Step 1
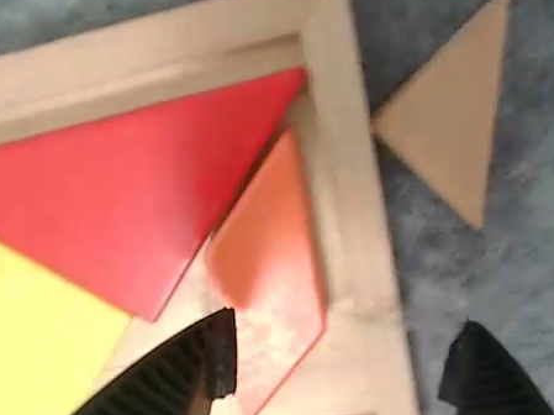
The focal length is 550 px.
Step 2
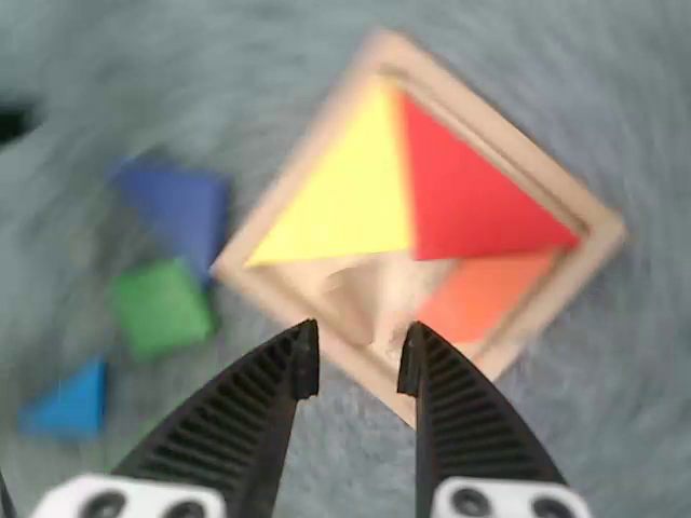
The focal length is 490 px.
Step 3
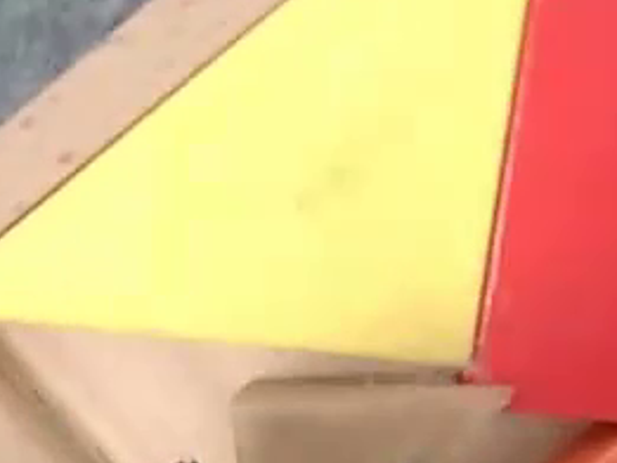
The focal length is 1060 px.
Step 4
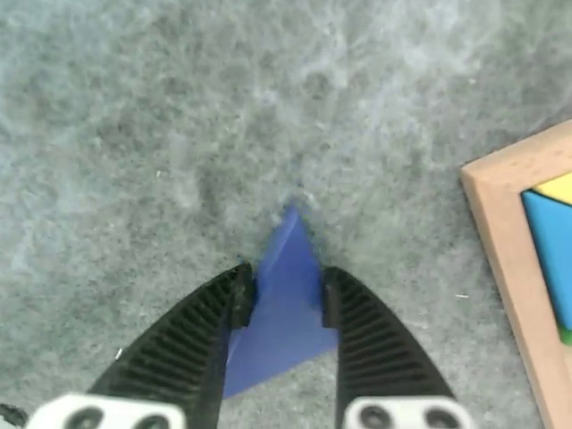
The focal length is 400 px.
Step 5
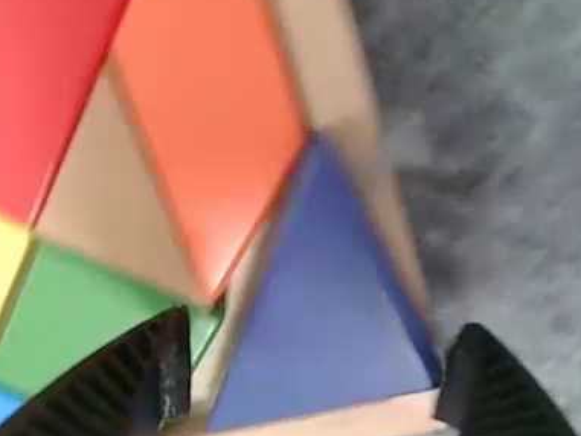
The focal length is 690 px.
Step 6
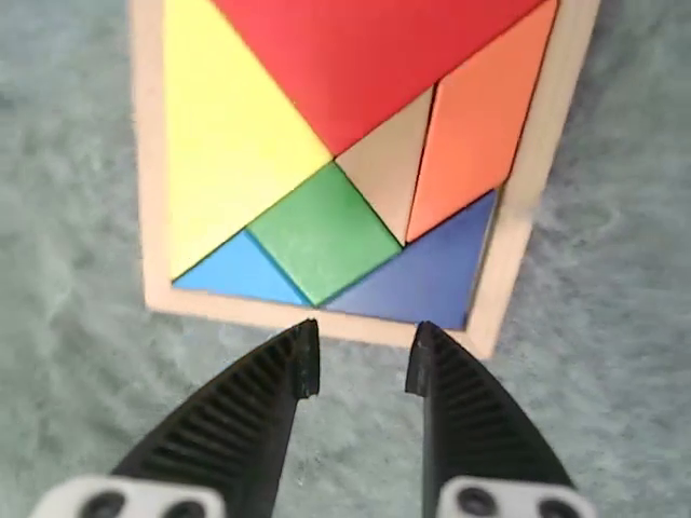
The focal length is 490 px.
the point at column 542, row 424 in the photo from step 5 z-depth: 101 mm
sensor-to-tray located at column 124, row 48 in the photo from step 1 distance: 116 mm
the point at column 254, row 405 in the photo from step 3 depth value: 133 mm
